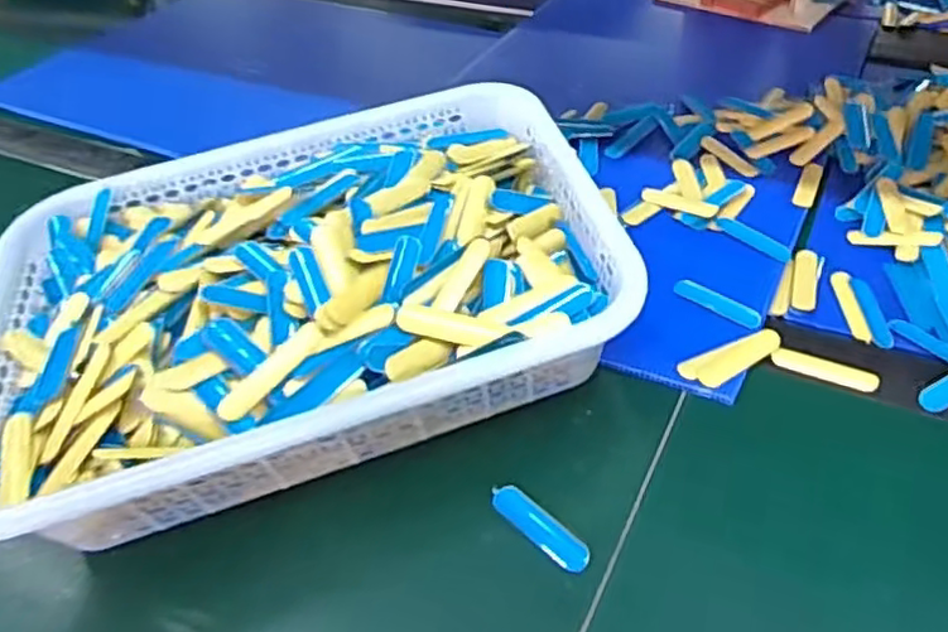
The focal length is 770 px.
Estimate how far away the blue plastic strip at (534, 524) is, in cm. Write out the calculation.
Edge pixels: (494, 489), (586, 568)
Actual span ≈ 6.3 cm
Span in the image = √((586 - 494)² + (568 - 489)²) = 121 px
Distance from the camera = focal length · actual span / span in the image = 770 · 6.3 / 121 = 40.1 cm
